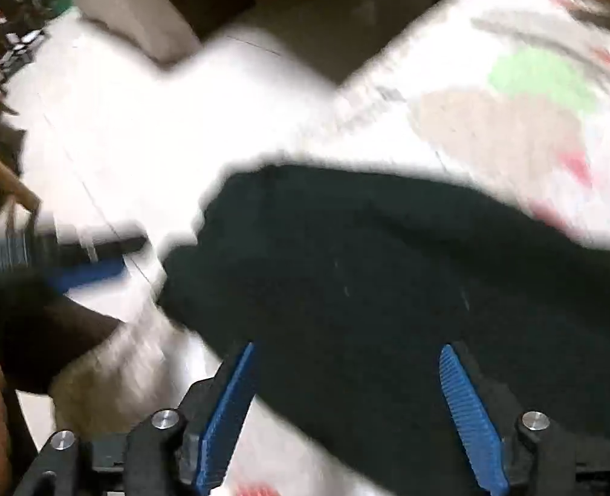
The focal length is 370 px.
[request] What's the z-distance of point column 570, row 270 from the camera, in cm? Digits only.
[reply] 16.1
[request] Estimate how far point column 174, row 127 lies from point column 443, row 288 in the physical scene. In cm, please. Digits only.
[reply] 83.8
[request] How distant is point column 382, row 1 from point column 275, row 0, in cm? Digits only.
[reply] 33.6
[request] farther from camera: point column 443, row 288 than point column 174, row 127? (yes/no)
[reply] no
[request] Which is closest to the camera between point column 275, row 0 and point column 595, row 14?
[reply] point column 595, row 14
